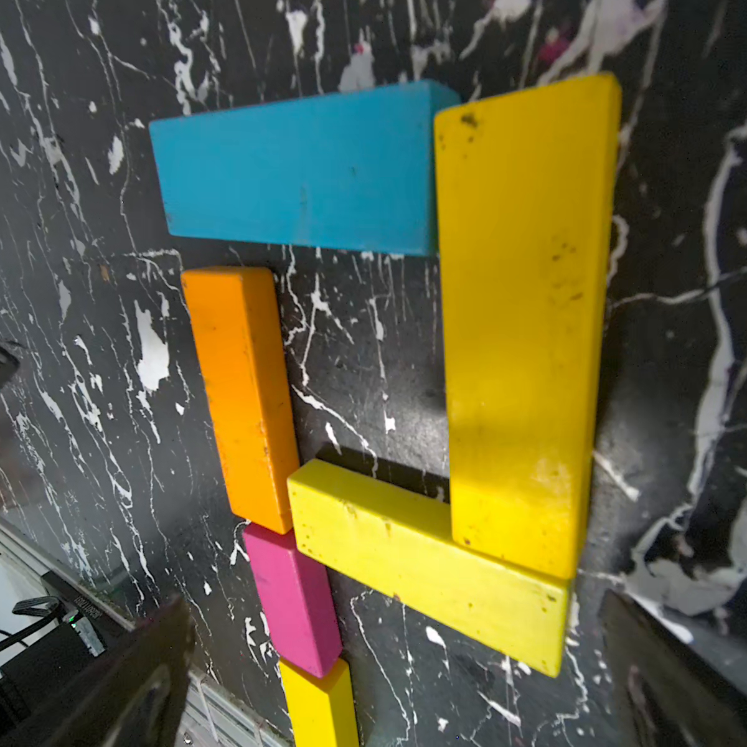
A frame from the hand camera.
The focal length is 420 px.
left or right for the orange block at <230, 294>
Left
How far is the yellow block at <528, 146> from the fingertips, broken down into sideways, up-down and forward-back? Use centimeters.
Right: 2.0 cm, then up: 8.9 cm, then forward: 1.6 cm
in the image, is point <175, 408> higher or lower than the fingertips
Higher
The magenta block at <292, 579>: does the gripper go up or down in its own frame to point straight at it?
Down
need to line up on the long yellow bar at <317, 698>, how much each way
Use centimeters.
Left: 3.7 cm, then down: 10.5 cm
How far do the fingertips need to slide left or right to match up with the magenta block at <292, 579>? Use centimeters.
Left: 4.2 cm
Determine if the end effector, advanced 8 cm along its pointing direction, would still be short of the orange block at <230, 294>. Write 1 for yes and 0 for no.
0
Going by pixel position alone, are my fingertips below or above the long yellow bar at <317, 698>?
Above
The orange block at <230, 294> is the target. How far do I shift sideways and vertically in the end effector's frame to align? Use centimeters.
Left: 5.3 cm, then up: 5.3 cm
